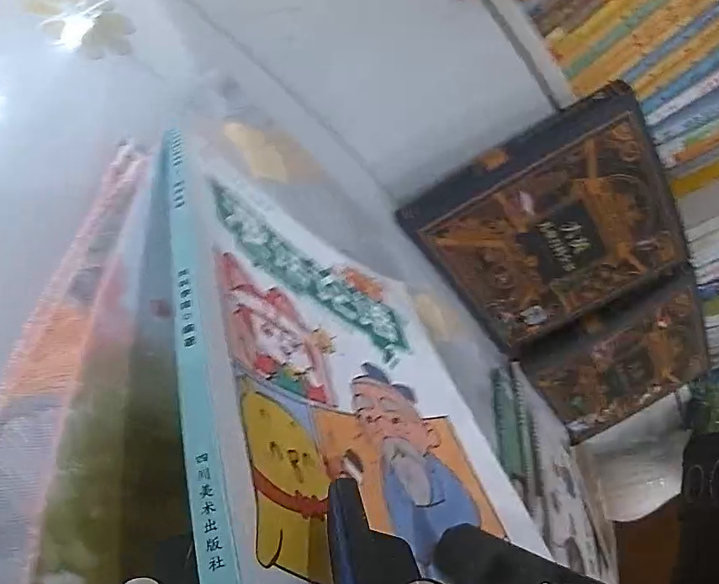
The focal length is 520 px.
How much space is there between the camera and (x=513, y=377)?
20.06 inches

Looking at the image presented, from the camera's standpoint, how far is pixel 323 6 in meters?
0.343

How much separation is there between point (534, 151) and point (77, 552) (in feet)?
1.311

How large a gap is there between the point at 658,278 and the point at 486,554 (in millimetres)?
427

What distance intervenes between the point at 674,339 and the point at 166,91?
1.836ft

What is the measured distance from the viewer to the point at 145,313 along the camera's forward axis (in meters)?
0.179

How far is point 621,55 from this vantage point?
1.275ft

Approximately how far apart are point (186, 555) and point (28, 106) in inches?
7.78

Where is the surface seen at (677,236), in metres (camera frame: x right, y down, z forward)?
(0.308, -0.062, 0.430)

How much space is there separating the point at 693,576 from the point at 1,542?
0.258 metres

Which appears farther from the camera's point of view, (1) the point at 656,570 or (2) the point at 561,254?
(1) the point at 656,570

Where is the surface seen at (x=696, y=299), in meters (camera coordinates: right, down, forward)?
(0.374, -0.004, 0.483)

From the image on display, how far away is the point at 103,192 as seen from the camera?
19.1 cm

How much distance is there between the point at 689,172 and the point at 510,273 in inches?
9.92

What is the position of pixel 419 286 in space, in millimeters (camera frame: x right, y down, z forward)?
(48, -5, 416)

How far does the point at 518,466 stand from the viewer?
1.366 ft

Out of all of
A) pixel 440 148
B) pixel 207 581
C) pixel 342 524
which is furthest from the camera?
pixel 440 148

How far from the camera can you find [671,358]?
1.771 feet

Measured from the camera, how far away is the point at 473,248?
1.475 ft

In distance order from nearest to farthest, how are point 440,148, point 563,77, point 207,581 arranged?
point 207,581, point 563,77, point 440,148

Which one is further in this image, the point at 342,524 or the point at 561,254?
the point at 561,254

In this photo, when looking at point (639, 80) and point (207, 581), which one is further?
point (639, 80)

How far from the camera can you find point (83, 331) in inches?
6.05
